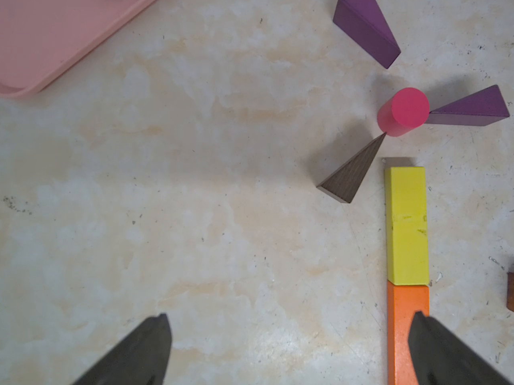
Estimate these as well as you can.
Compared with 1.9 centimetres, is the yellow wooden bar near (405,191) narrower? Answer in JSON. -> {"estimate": false}
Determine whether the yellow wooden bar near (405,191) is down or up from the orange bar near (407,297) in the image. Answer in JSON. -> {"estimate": "up"}
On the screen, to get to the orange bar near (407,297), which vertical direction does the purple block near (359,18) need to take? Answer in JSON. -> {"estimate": "down"}
